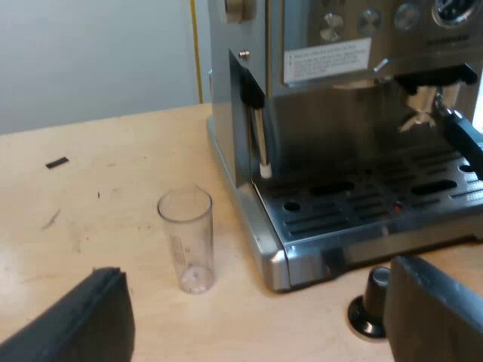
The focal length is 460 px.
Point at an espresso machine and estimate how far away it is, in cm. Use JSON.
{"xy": [339, 151], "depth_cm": 55.1}
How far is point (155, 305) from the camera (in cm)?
47.8
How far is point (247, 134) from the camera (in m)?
0.501
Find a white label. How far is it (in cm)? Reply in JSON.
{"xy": [326, 60], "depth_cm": 34.3}
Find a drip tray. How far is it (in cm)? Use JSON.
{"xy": [362, 204], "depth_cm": 50.4}
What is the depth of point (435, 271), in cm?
10.4
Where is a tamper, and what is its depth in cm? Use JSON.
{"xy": [370, 305], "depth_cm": 42.5}
